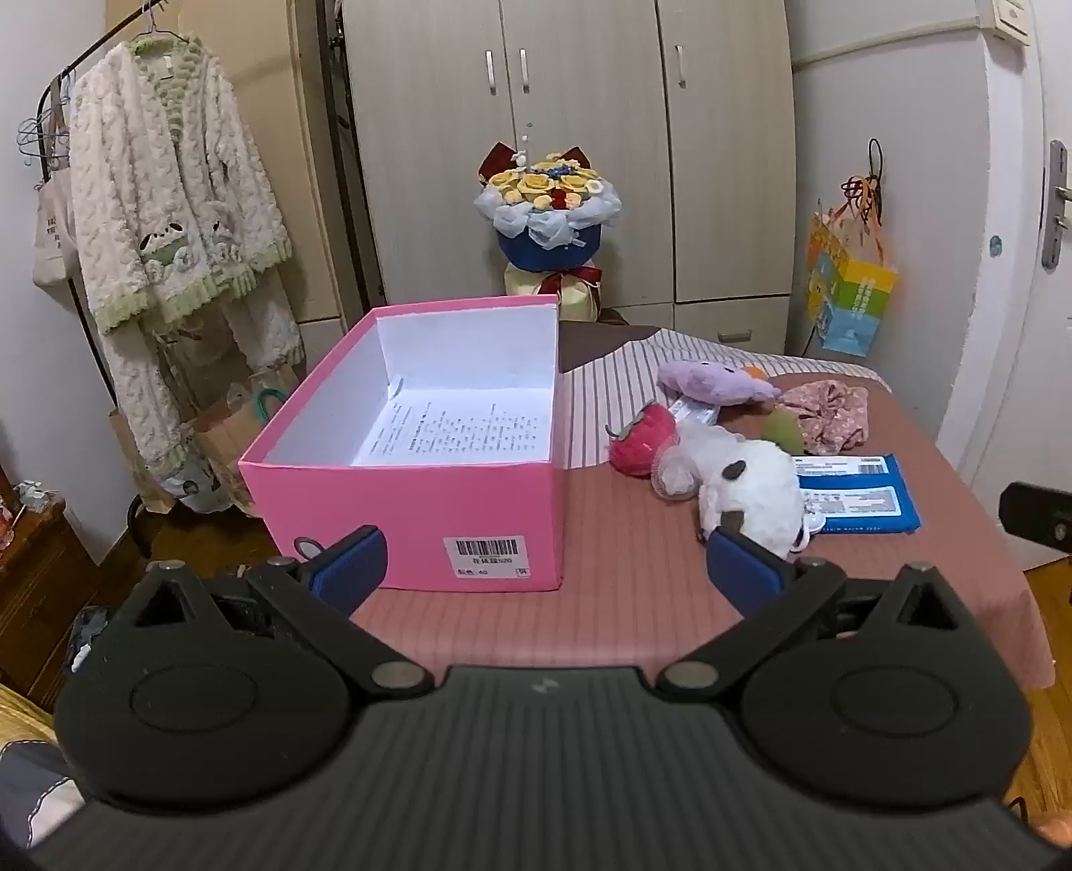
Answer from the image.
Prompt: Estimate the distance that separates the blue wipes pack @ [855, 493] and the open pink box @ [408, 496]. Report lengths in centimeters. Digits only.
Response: 34.1

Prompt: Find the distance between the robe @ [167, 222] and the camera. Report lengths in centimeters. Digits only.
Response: 74.4

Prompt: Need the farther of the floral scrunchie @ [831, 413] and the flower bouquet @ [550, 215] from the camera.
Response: flower bouquet

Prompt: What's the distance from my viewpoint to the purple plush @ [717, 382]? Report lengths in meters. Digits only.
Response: 0.442

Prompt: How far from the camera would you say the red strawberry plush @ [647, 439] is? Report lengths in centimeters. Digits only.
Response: 40.5

